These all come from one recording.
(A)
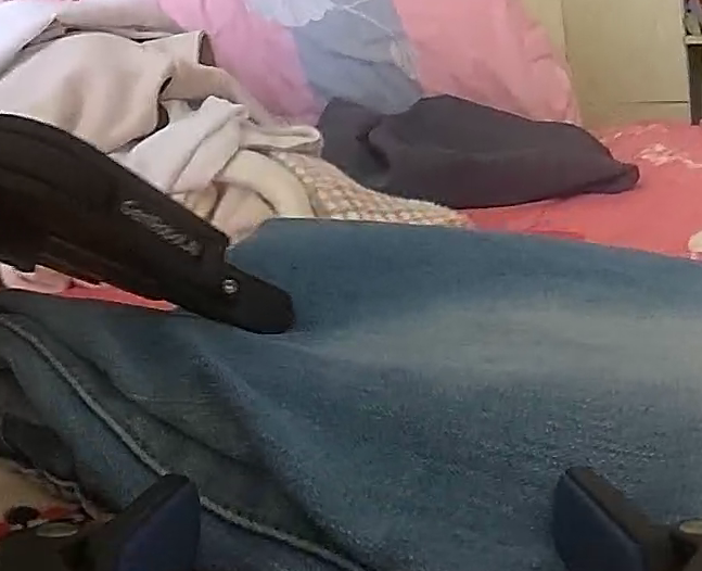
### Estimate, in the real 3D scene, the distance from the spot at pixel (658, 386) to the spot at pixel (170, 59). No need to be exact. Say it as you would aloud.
Five hundred thirty-nine millimetres.

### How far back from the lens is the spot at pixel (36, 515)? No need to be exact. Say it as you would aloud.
Two hundred twenty-nine millimetres.

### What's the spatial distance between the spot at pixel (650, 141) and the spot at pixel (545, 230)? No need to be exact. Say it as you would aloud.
Five hundred seven millimetres.

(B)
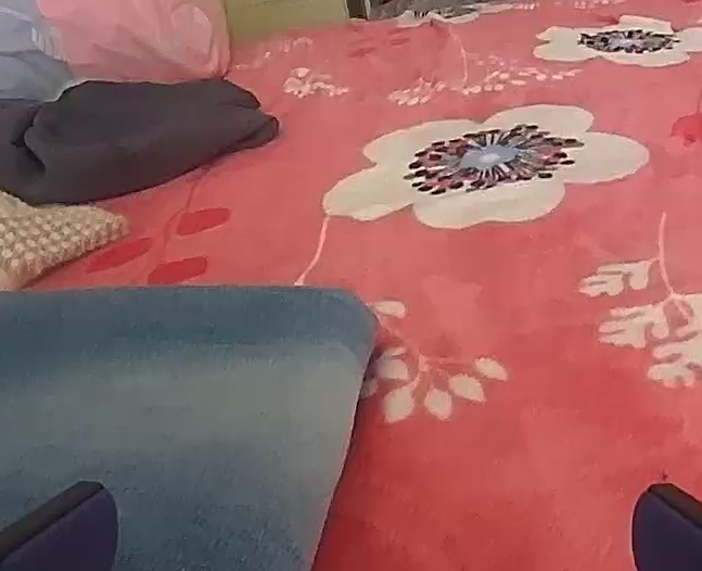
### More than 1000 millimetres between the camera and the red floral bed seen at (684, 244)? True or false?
False.

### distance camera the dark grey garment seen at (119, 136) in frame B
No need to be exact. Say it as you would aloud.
Seven hundred sixty-three millimetres.

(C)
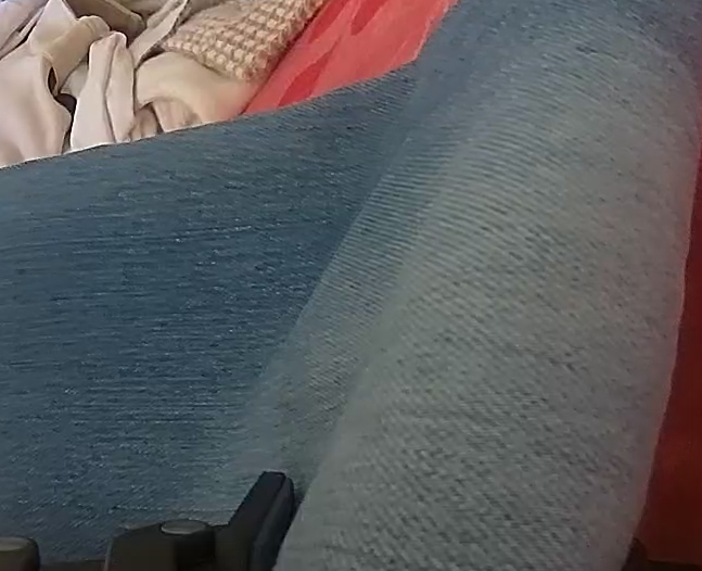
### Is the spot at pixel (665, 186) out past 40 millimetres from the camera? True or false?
True.

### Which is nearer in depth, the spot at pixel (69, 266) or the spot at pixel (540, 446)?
The spot at pixel (540, 446).

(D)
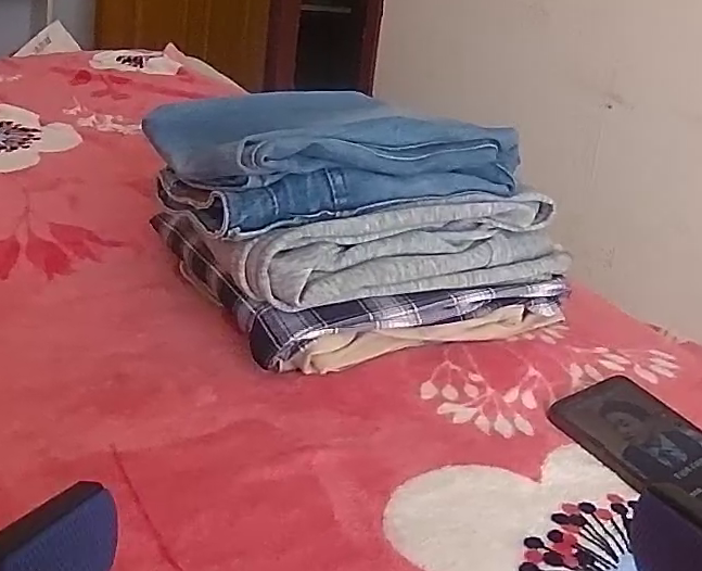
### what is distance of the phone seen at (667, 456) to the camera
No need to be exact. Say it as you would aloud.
Four hundred sixty-five millimetres.

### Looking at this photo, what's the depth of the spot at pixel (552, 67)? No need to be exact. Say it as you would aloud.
One thousand six hundred forty-seven millimetres.

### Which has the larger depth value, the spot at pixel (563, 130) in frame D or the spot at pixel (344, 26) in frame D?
The spot at pixel (344, 26) in frame D.

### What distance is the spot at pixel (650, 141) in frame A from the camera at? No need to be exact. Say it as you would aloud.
One thousand twenty-three millimetres.

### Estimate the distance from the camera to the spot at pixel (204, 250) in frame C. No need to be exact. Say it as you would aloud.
One hundred seventy-seven millimetres.

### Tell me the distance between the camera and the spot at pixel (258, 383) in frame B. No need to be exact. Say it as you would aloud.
Three hundred ten millimetres.

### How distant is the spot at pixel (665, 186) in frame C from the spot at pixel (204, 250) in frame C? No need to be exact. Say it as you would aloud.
One hundred twelve millimetres.

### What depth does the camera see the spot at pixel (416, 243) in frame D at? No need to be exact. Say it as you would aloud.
Five hundred thirty-six millimetres.

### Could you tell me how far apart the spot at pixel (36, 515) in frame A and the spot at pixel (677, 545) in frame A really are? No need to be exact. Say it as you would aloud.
One hundred ninety-seven millimetres.

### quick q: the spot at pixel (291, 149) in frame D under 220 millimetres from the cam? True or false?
False.

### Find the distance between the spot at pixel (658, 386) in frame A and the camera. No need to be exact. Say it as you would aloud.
One hundred eighty-six millimetres.

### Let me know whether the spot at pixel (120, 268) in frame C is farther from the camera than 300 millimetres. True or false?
False.

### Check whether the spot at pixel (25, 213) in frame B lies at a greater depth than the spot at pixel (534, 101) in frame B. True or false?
False.

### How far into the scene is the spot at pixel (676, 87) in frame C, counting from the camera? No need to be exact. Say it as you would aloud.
Ninety-seven millimetres.

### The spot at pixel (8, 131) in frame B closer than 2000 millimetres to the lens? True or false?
True.

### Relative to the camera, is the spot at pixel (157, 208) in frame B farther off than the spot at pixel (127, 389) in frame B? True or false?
True.

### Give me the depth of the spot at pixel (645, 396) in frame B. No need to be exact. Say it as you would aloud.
Three hundred one millimetres.

